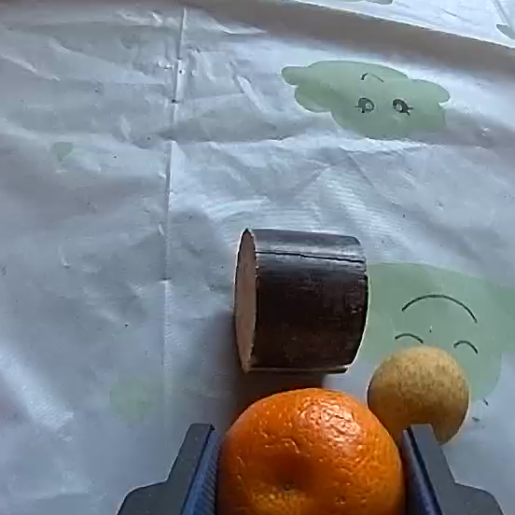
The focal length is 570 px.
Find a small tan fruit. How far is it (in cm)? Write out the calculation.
Location: (416, 386)
Edges: (368, 388), (470, 396)
Span in the image = √((470 - 368)² + (396 - 388)²) = 102 px
Physical span ≈ 2.6 cm
Depth = focal length · physical span / span in the image = 570 · 2.6 / 102 = 14.5 cm
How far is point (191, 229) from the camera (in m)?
0.17
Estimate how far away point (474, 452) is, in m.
0.15
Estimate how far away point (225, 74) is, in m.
0.20
